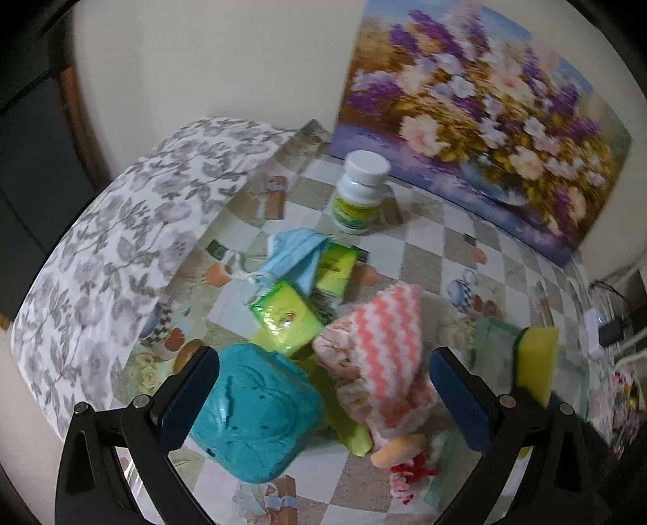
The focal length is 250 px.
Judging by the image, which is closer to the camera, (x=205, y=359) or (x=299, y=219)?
(x=205, y=359)

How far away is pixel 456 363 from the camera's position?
0.287 ft

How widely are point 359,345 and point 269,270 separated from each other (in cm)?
11.5

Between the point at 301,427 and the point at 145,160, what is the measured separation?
55.8 cm

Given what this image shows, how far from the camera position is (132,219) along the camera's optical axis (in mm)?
304

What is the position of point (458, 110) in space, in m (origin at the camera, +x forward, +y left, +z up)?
(0.293, -0.224, 0.276)

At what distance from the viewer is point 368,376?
0.169 m

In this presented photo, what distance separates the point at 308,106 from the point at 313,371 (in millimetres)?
507

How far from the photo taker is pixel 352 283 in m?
0.292

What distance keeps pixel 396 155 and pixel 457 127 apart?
0.125 meters

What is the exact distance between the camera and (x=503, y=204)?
14.41 inches

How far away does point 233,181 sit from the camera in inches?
14.39

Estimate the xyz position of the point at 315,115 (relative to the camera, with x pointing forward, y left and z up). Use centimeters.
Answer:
(45.5, 1.5, 35.0)

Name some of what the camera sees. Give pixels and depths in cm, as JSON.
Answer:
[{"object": "teal cloth", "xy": [255, 420], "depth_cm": 12.9}]

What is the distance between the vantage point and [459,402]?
0.074 metres

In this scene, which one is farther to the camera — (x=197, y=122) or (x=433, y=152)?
(x=197, y=122)

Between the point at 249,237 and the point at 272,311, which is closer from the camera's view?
the point at 272,311

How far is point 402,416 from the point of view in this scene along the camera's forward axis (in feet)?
0.539
